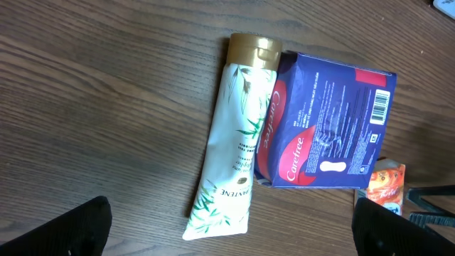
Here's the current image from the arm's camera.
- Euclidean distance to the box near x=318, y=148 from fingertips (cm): 14.2
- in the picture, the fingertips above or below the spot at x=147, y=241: above
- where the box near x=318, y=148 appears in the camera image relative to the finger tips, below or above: above
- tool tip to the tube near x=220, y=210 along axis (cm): 9.8
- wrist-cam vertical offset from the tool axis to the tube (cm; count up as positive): -10.1
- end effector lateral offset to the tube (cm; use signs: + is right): -0.7
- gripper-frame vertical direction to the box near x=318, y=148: down
